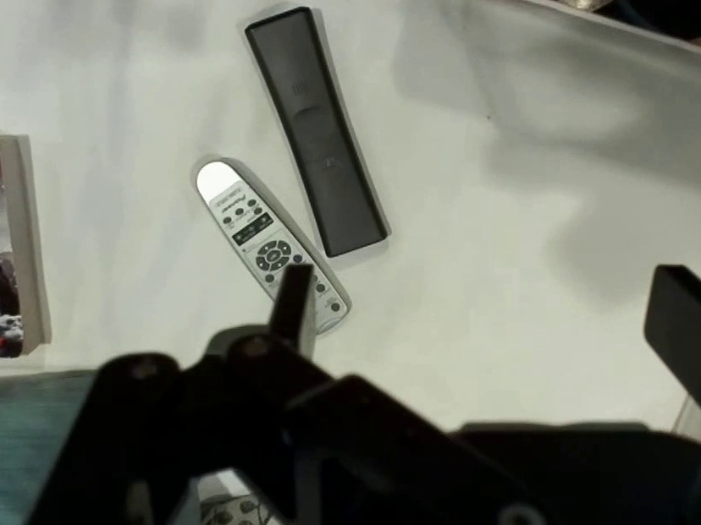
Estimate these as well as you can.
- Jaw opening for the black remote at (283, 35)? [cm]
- About 4.6 centimetres
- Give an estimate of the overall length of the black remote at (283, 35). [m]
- About 0.189 metres
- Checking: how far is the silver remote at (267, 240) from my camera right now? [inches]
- About 19.9 inches
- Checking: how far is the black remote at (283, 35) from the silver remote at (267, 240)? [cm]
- About 16.1 centimetres
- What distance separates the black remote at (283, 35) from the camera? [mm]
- About 469 millimetres
